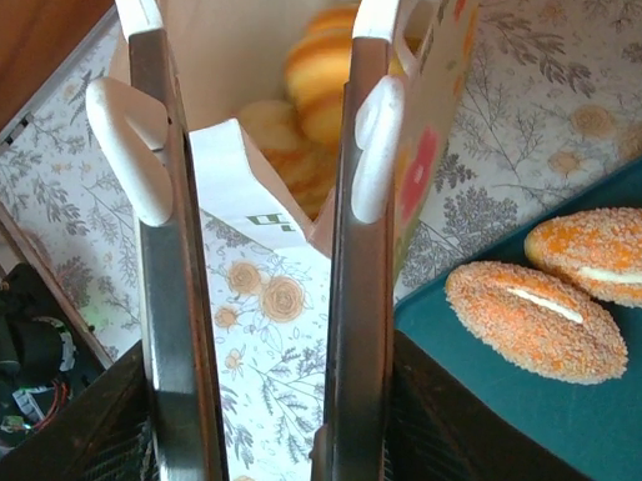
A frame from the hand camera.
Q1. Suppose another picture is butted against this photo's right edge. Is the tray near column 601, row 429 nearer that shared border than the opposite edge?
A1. yes

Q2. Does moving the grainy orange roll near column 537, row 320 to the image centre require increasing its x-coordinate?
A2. no

